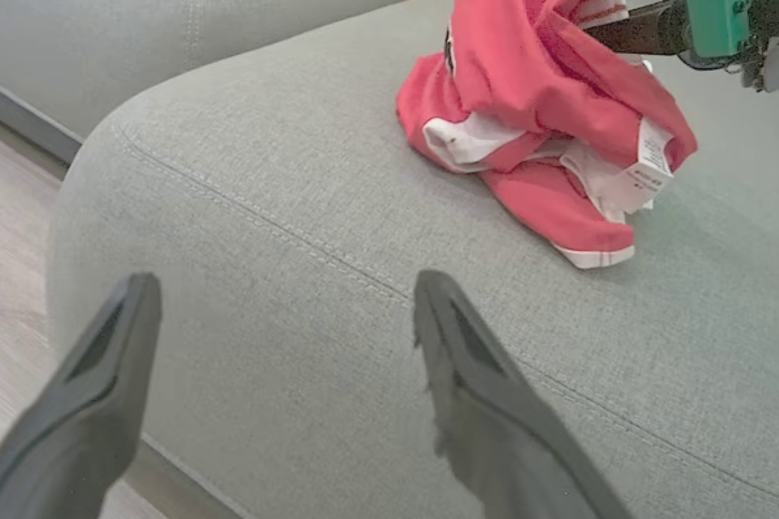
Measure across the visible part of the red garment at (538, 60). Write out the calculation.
Actual span ≈ 17.0 cm
Endpoints: (454, 0), (681, 164)
Apparent span = sqrt((681 - 454)^2 + (164 - 0)^2) = 280 px
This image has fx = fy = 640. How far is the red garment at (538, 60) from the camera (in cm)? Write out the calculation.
Depth = focal length * actual span / apparent span = 640 * 17.0 / 280 = 38.9 cm
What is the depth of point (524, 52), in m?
0.371
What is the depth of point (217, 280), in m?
0.392
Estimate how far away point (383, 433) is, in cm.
35.6
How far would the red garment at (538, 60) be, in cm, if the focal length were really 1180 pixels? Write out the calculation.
Depth = focal length * actual span / apparent span = 1180 * 17.0 / 280 = 71.6 cm
